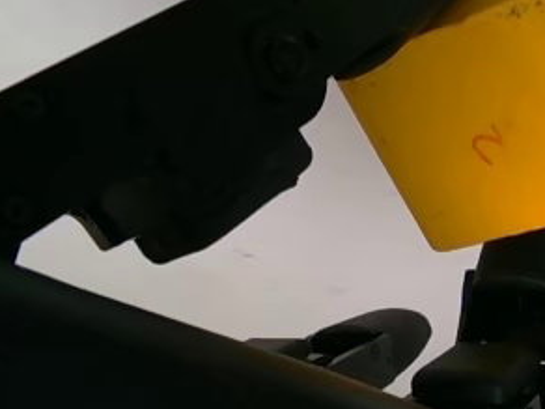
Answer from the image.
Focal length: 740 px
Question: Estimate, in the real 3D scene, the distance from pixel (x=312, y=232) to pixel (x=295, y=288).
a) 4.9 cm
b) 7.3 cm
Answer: b) 7.3 cm

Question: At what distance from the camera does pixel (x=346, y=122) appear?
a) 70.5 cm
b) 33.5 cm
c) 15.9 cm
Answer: b) 33.5 cm

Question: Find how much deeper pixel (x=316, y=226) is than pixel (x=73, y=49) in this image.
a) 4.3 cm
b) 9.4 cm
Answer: b) 9.4 cm

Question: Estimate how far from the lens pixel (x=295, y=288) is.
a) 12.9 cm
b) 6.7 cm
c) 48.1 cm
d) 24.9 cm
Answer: c) 48.1 cm

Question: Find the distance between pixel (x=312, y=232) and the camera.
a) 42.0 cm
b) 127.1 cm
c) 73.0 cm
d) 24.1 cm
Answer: a) 42.0 cm

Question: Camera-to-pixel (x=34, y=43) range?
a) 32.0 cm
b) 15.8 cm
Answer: a) 32.0 cm

